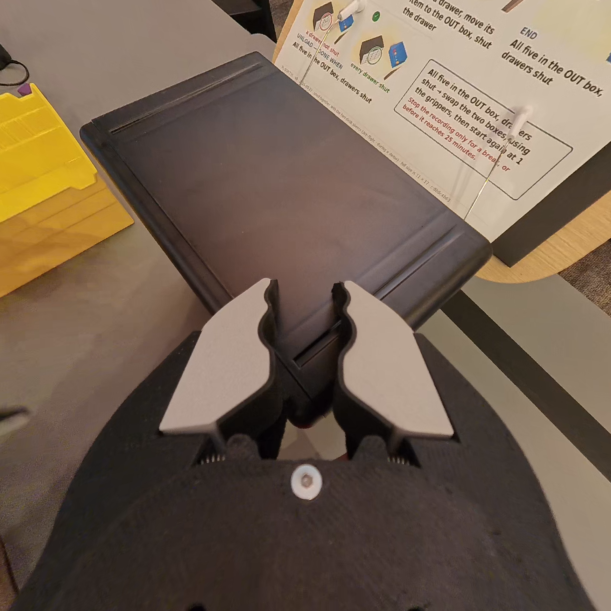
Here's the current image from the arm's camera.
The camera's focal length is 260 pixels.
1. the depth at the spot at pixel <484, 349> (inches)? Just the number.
13.9
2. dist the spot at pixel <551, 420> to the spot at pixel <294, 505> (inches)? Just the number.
17.0
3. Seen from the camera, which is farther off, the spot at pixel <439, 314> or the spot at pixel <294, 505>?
spot at pixel <439, 314>
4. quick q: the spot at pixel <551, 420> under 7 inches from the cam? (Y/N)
N.
